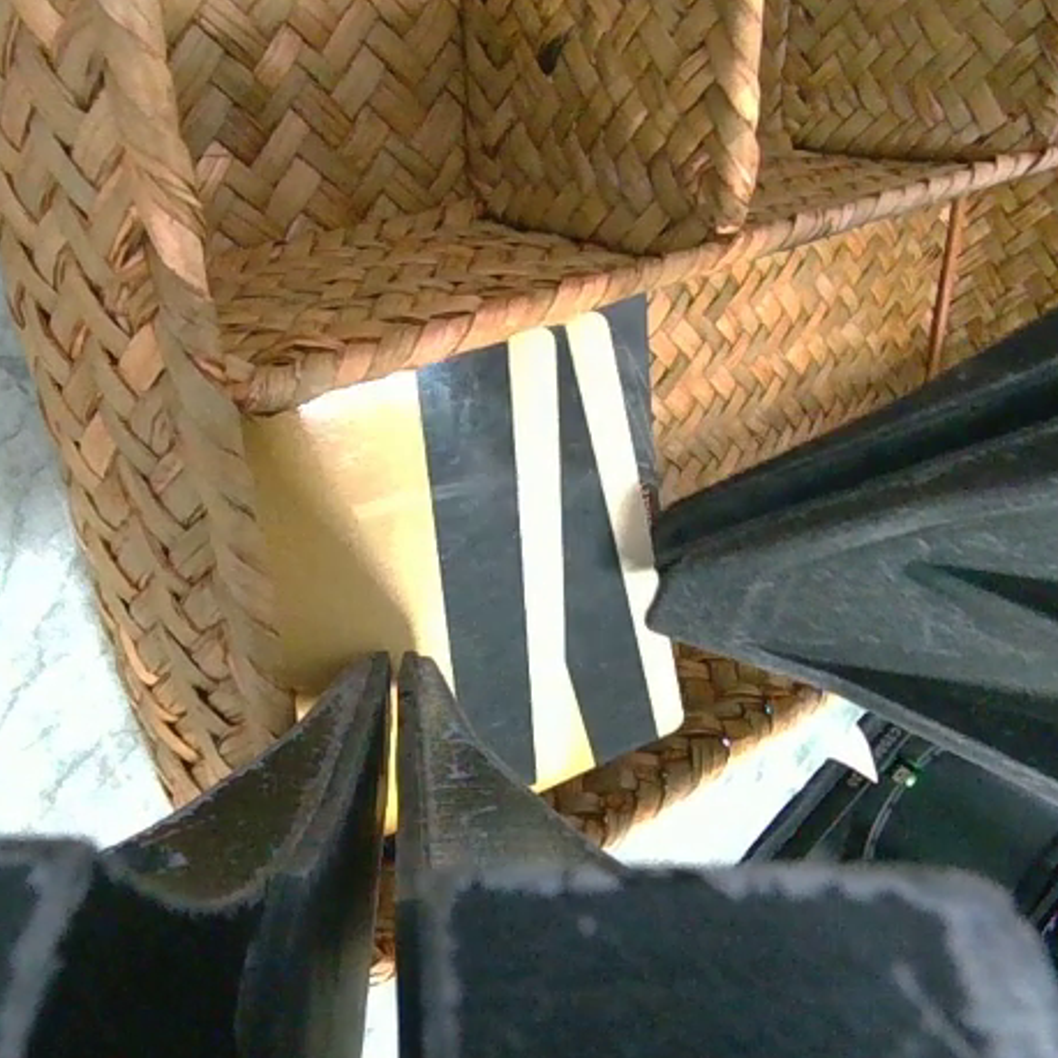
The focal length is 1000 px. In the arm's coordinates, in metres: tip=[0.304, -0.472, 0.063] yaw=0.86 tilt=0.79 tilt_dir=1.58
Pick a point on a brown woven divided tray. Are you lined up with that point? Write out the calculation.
Brown woven divided tray: pixel (319, 183)
Going straight down, the gripper lands at: (241, 566)
Gap right in the picture ≈ 0.016 m
Gap up in the picture ≈ 0.065 m
Picture right, in the arm's axes = (cos(yaw), sin(yaw)) = (cos(0.86), sin(0.86)) = (0.652, 0.758)
Picture up, in the arm's axes = (-sin(yaw), cos(yaw)) = (-0.758, 0.652)
Move = gap right · picture right + gap up · picture up = 0.016 · (0.652, 0.758) + 0.065 · (-0.758, 0.652) = (-0.039, 0.055) m
New position = tip + move = (0.304, -0.472) + (-0.039, 0.055) = (0.265, -0.417) m
Length of the move = √((-0.039)² + 0.055²) = 0.067 m
Lined up (within 0.02 m)? 0.067 ≥ 0.02, so no
